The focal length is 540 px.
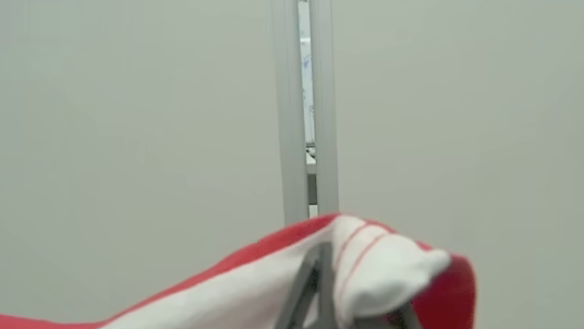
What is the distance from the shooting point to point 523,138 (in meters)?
0.734

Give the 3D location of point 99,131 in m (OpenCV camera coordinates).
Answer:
(-0.301, -0.051, 0.876)

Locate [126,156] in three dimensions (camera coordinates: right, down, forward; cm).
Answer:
(-25.6, -1.1, 86.5)

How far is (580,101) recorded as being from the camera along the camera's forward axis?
0.718 m

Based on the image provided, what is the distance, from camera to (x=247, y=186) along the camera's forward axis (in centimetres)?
82.1

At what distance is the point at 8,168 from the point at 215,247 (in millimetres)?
377

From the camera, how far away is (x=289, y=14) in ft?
2.672

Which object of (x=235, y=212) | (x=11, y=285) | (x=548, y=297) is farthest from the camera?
(x=11, y=285)

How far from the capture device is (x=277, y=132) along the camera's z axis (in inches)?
32.01

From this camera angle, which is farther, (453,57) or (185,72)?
(185,72)

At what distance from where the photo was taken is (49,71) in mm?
898

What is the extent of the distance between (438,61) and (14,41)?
67.3cm

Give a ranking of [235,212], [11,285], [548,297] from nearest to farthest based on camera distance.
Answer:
[548,297]
[235,212]
[11,285]

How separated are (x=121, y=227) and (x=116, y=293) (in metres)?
0.107

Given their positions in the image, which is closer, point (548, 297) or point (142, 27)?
point (548, 297)

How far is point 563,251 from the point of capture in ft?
2.344

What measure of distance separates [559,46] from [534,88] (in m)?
0.065

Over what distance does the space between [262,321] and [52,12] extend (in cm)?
91.5

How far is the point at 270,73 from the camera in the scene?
0.818 metres

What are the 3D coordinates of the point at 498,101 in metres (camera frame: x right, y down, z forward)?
(0.289, -0.087, 0.743)

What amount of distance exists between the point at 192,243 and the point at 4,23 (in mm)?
476

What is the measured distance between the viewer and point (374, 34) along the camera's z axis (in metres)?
0.788

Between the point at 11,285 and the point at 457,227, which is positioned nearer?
the point at 457,227
